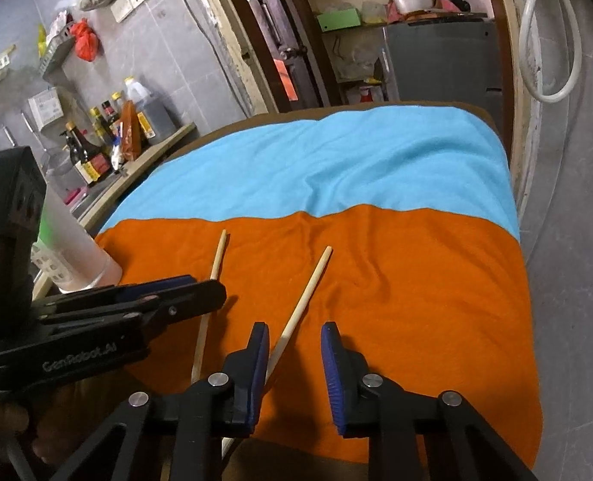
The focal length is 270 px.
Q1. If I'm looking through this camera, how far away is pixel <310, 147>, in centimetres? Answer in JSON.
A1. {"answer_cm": 25.4}

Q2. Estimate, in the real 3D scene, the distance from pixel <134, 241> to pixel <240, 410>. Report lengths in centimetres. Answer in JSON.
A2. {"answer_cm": 27.0}

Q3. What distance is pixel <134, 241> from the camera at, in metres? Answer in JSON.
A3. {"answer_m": 0.265}

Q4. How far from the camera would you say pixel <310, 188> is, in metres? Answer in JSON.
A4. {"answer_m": 0.216}

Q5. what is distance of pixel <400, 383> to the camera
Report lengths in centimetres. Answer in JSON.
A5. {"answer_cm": 9.9}

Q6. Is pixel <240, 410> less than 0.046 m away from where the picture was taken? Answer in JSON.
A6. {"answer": false}

